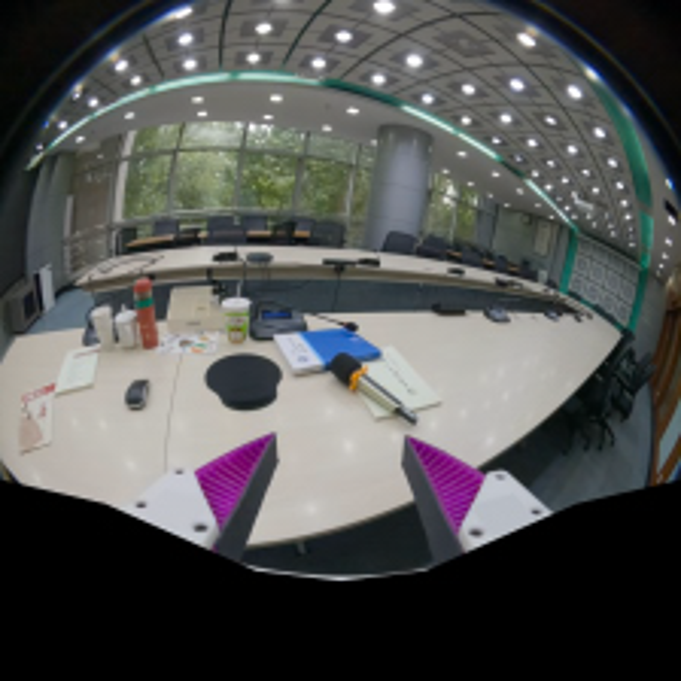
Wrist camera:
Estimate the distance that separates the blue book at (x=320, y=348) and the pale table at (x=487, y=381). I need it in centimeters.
58.6
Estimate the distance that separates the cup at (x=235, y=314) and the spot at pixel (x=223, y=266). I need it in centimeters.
119.7
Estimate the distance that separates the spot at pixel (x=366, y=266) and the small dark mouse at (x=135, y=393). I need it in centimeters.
200.8
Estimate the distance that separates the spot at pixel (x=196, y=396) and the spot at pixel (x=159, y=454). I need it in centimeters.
19.6
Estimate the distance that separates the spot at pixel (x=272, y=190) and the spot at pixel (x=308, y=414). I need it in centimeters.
549.8
